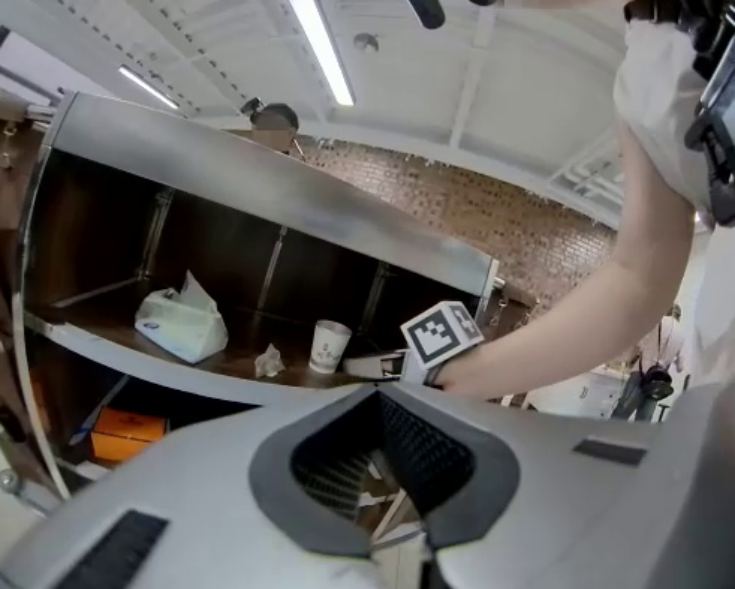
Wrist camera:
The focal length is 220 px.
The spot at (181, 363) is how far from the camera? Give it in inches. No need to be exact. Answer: About 10 in
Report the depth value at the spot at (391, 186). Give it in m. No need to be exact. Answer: About 2.16 m
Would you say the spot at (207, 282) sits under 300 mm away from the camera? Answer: No
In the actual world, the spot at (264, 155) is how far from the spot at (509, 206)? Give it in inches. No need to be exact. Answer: About 98 in
